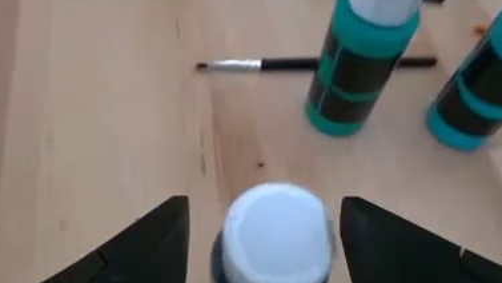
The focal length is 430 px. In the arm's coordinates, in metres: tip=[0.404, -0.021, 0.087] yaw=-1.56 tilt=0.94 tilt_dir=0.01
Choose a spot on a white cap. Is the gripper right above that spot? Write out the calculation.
White cap: at (273, 250)
Spot straight below the gripper: (268, 221)
Offset right in the picture ≈ 0.001 m
Offset up in the picture ≈ -0.008 m
Picture right, in the arm's axes = (cos(yaw), sin(yaw)) = (cos(-1.56), sin(-1.56)) = (0.011, -1.000)
Picture up, in the arm's axes = (-sin(yaw), cos(yaw)) = (1.000, 0.011)
Move = offset right · picture right + offset up · picture up = 0.001 · (0.011, -1.000) + (-0.008) · (1.000, 0.011) = (-0.008, -0.001) m
Goal = tip + move = (0.404, -0.021) + (-0.008, -0.001) = (0.396, -0.022) m
Length of the move = √((-0.008)² + (-0.001)²) = 0.008 m
Lined up (within 0.02 m)? 0.008 < 0.02, so yes
